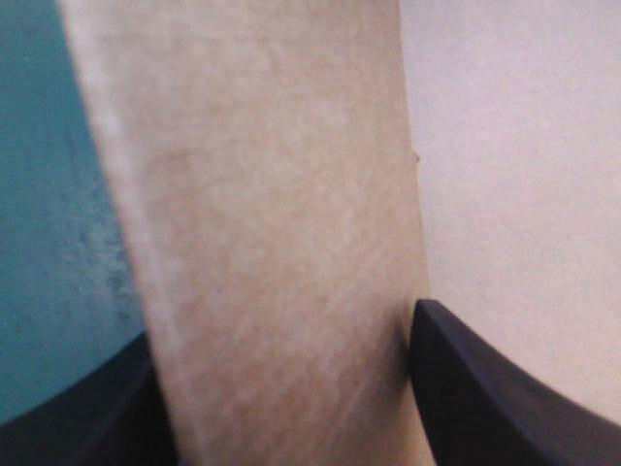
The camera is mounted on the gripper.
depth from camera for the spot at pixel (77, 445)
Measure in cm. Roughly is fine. 6 cm
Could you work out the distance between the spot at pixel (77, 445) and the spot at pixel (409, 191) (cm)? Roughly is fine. 11 cm
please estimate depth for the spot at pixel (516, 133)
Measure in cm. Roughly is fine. 15 cm
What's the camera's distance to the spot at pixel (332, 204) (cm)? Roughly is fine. 10 cm
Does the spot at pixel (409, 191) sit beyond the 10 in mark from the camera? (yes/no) No
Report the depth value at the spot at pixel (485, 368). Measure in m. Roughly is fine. 0.09 m
